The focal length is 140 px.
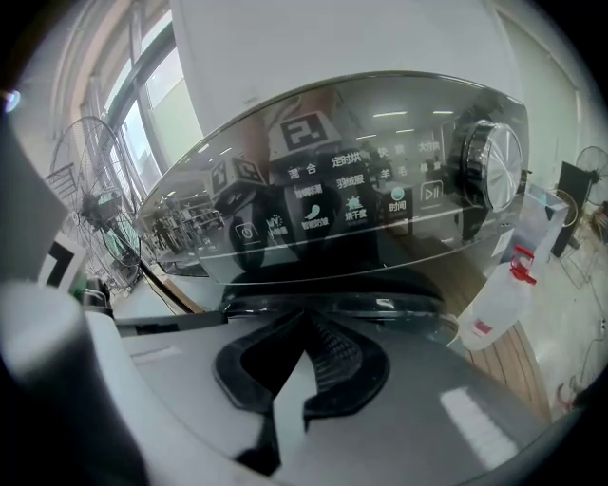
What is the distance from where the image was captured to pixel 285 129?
6.7cm

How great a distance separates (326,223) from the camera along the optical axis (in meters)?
0.095

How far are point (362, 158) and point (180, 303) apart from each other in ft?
3.180

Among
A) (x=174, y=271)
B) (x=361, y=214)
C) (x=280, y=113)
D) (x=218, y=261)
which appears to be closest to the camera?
(x=280, y=113)

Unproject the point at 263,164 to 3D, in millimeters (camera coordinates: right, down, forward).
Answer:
(-25, -45, 79)

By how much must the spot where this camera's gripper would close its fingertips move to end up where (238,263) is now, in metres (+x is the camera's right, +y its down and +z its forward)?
(-0.059, -0.029, 0.026)

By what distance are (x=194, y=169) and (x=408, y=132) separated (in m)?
0.143

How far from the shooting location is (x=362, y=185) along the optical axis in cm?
7.8

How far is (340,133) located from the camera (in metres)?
0.065

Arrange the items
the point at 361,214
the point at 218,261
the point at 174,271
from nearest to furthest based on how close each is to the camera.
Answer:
1. the point at 361,214
2. the point at 218,261
3. the point at 174,271

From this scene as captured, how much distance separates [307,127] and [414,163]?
6.5cm

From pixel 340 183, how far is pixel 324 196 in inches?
0.49

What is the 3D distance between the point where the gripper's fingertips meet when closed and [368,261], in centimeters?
6.7

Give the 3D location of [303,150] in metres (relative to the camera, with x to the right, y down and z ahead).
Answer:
(-0.001, -0.050, 0.072)

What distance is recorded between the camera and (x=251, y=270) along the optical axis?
0.135 m

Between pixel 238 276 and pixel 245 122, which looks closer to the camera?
pixel 245 122

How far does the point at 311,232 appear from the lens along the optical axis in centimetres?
10.0

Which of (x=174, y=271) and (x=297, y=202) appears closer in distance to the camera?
(x=297, y=202)

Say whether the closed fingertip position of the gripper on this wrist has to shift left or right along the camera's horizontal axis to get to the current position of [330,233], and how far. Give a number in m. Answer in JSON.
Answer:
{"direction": "right", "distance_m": 0.024}

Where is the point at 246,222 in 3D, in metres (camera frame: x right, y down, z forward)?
(-0.045, -0.013, 0.103)

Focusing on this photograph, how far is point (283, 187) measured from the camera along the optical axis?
8.5 centimetres

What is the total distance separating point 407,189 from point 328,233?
0.193ft

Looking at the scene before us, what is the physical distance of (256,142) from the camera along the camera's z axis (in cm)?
7.2

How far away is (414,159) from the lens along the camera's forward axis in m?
0.065

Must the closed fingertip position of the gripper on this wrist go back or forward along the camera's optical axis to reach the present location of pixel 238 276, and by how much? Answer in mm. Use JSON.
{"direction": "forward", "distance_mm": 40}

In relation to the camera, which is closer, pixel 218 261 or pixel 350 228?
pixel 350 228
